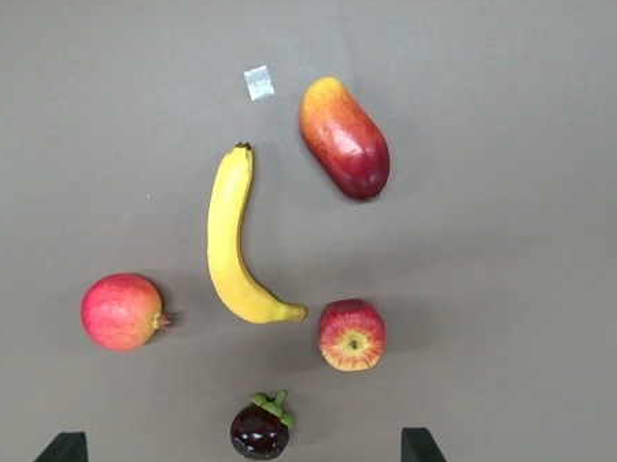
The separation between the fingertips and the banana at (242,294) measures 36.6 centimetres.
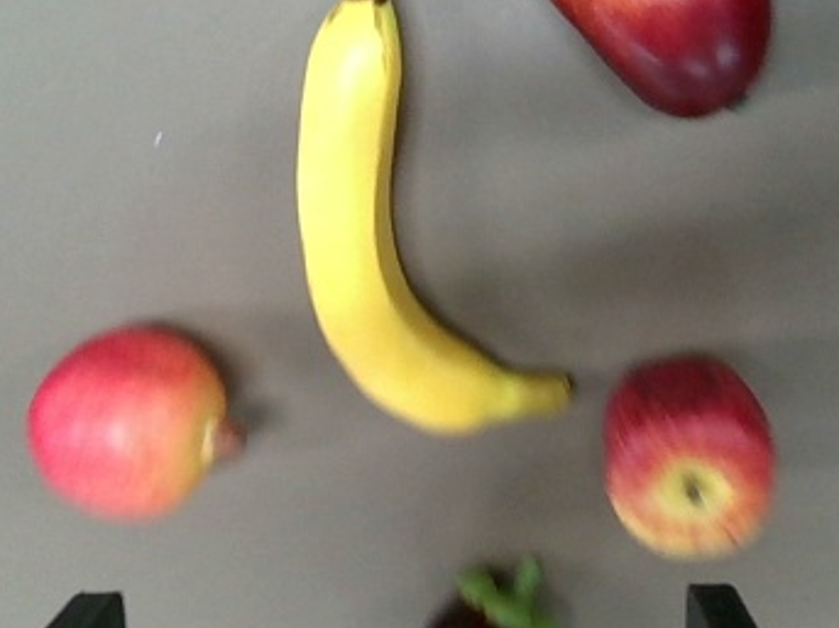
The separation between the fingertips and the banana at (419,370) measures 21.7 centimetres.
